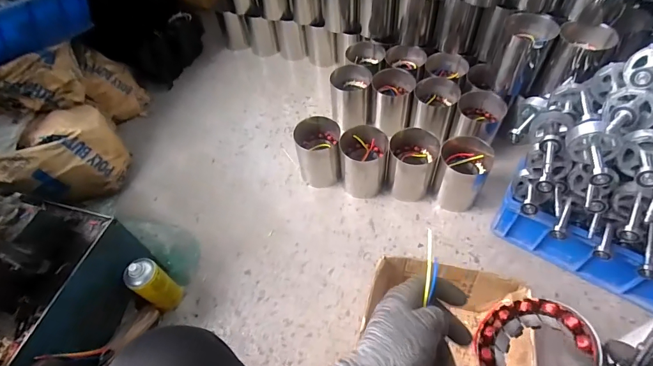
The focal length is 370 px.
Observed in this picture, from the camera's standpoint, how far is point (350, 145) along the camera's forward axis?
3.154 feet

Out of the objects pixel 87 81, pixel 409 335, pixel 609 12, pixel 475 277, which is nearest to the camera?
pixel 409 335

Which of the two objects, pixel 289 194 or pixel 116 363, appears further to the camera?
pixel 289 194

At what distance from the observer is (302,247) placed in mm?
924

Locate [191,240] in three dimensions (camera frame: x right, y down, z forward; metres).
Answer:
(-0.347, 0.147, 0.958)

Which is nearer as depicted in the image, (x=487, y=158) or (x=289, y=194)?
(x=487, y=158)

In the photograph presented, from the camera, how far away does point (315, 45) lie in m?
1.299

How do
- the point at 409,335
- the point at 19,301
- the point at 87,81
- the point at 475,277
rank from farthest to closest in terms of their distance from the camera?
1. the point at 87,81
2. the point at 475,277
3. the point at 19,301
4. the point at 409,335

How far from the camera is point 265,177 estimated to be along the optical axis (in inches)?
41.50

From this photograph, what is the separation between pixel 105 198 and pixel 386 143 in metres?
0.782

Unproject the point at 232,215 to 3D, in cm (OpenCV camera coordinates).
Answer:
(-24.9, 8.5, 98.4)

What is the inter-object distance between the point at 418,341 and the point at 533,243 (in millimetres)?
677

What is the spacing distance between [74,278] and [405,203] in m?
0.737

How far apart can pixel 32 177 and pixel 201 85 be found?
585 mm

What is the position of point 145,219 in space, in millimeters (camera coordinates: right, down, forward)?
(-476, 95, 982)

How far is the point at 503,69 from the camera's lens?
3.121 feet

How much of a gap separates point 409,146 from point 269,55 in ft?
2.420

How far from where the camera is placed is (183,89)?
4.227 ft

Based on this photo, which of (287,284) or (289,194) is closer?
(287,284)

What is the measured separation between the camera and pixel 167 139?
1163mm

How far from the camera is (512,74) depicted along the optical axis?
0.952 m

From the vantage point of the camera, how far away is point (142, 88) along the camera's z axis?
125.6 cm

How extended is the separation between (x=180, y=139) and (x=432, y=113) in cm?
75.7
